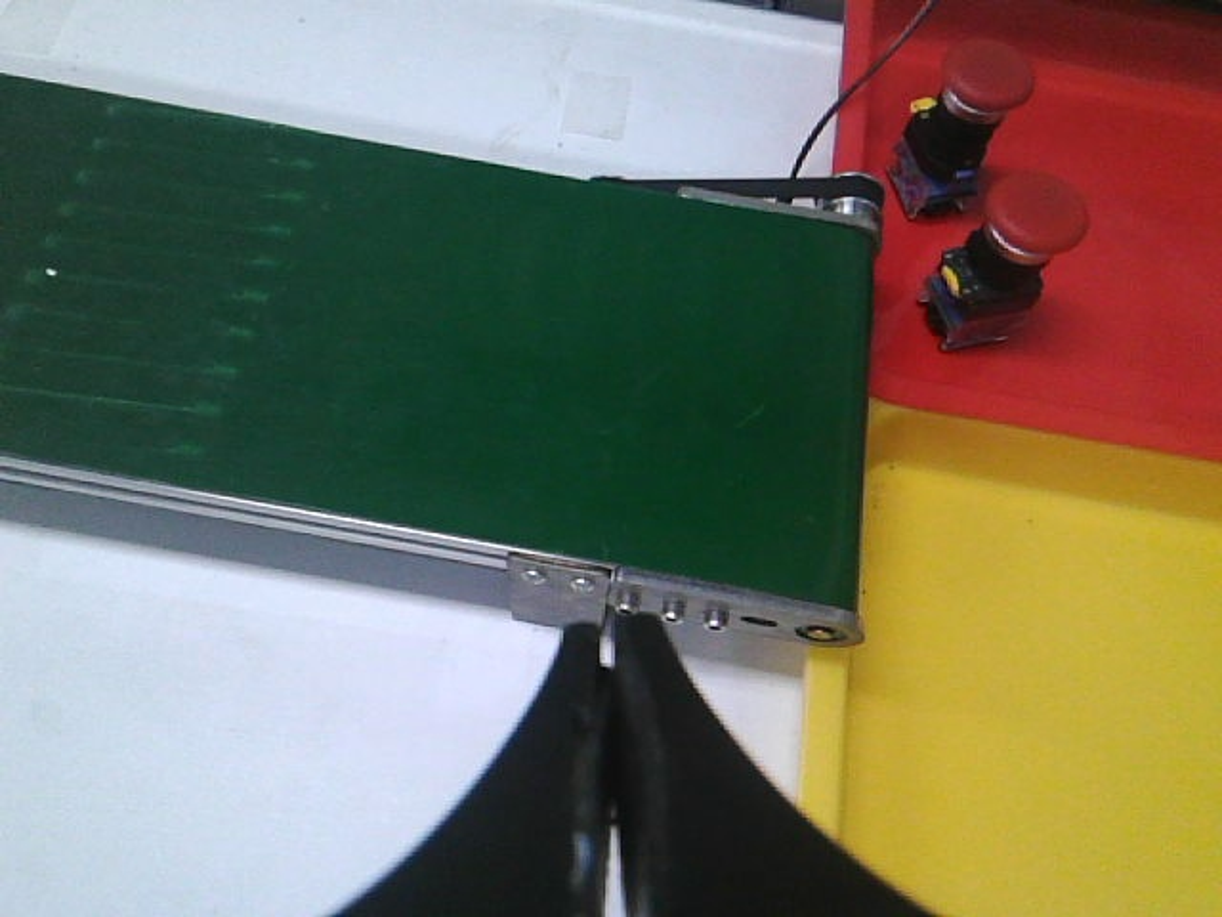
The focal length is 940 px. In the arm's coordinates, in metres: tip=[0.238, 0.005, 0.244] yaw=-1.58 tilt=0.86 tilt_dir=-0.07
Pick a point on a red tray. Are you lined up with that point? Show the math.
Red tray: pixel (1114, 362)
Where the gripper would land if it went straight down: (580, 861)
Gap right in the image ~ 0.234 m
Gap up in the image ~ 0.199 m
Image right, in the arm's axes = (cos(yaw), sin(yaw)) = (cos(-1.58), sin(-1.58)) = (-0.009, -1.000)
Image up, in the arm's axes = (-sin(yaw), cos(yaw)) = (1.000, -0.009)
Move = gap right * image right + gap up * image up = 0.234 * (-0.009, -1.000) + 0.199 * (1.000, -0.009) = (0.197, -0.236) m
Goal = tip + move = (0.238, 0.005) + (0.197, -0.236) = (0.435, -0.231) m
Length of the move = sqrt(0.197**2 + (-0.236)**2) = 0.307 m
Lined up (within 0.02 m)? 0.307 >= 0.02, so no
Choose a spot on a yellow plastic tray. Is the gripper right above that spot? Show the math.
Yellow plastic tray: pixel (1016, 740)
Where the gripper would land if it went straight down: (580, 861)
Gap right in the image ~ 0.158 m
Gap up in the image ~ 0.038 m
Image right, in the arm's axes = (cos(yaw), sin(yaw)) = (cos(-1.58), sin(-1.58)) = (-0.009, -1.000)
Image up, in the arm's axes = (-sin(yaw), cos(yaw)) = (1.000, -0.009)
Move = gap right * image right + gap up * image up = 0.158 * (-0.009, -1.000) + 0.038 * (1.000, -0.009) = (0.037, -0.158) m
Goal = tip + move = (0.238, 0.005) + (0.037, -0.158) = (0.275, -0.153) m
Length of the move = sqrt(0.037**2 + (-0.158)**2) = 0.162 m
Lined up (within 0.02 m)? 0.162 >= 0.02, so no
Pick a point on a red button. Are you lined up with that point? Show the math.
Red button: pixel (990, 77)
Where the gripper would land if it went straight down: (580, 861)
Gap right in the image ~ 0.164 m
Gap up in the image ~ 0.286 m
Image right, in the arm's axes = (cos(yaw), sin(yaw)) = (cos(-1.58), sin(-1.58)) = (-0.009, -1.000)
Image up, in the arm's axes = (-sin(yaw), cos(yaw)) = (1.000, -0.009)
Move = gap right * image right + gap up * image up = 0.164 * (-0.009, -1.000) + 0.286 * (1.000, -0.009) = (0.285, -0.167) m
Goal = tip + move = (0.238, 0.005) + (0.285, -0.167) = (0.523, -0.162) m
Length of the move = sqrt(0.285**2 + (-0.167)**2) = 0.330 m
Lined up (within 0.02 m)? 0.330 >= 0.02, so no
